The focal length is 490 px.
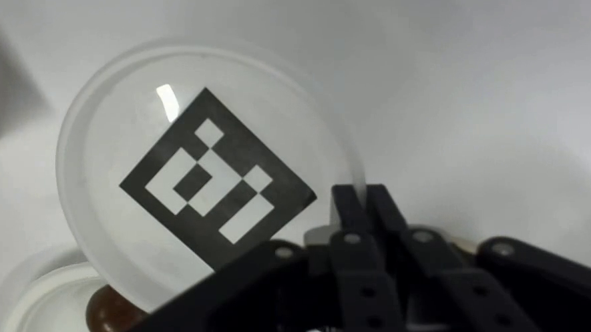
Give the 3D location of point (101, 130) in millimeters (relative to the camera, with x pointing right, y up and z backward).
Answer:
(-75, 14, -186)

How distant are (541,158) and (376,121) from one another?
0.089 metres

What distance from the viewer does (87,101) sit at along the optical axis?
0.178m

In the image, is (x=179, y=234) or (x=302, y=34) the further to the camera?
(x=302, y=34)

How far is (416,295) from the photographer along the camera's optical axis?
0.394ft

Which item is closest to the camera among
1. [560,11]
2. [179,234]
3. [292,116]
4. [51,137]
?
[292,116]

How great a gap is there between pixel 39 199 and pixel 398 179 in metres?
0.205

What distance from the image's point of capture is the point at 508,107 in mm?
254

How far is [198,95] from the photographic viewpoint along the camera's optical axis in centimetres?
17.5

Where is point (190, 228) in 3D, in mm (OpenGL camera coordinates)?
(-43, -26, -200)

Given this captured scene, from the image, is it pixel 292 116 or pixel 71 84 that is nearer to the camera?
pixel 292 116

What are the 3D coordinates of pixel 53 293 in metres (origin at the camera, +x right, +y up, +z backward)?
(-0.147, -0.077, -0.292)

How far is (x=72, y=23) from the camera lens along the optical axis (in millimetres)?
240

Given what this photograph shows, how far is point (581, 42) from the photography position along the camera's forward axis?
0.789ft

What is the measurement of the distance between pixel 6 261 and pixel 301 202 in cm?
21.3

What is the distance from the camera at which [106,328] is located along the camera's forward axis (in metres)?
0.288

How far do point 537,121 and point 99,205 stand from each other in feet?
0.707

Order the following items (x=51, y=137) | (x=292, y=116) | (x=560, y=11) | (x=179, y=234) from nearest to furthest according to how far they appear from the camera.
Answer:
1. (x=292, y=116)
2. (x=179, y=234)
3. (x=560, y=11)
4. (x=51, y=137)

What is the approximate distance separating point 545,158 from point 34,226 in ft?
0.951

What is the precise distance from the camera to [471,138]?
260mm

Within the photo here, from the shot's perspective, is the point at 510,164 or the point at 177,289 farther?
the point at 510,164

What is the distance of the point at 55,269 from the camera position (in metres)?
0.296
